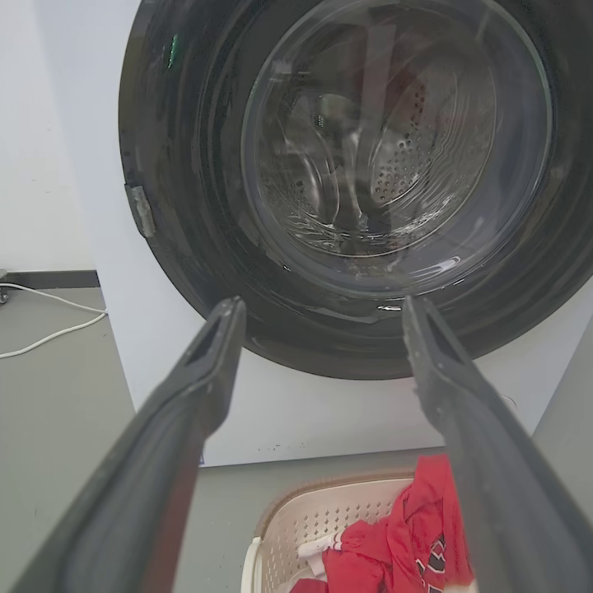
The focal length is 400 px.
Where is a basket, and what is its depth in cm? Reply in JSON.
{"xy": [319, 509], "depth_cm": 47.3}
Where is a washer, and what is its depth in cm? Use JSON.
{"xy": [344, 153], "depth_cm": 43.0}
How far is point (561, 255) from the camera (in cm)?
43.2
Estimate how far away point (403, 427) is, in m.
0.620
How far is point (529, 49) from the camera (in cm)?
34.7
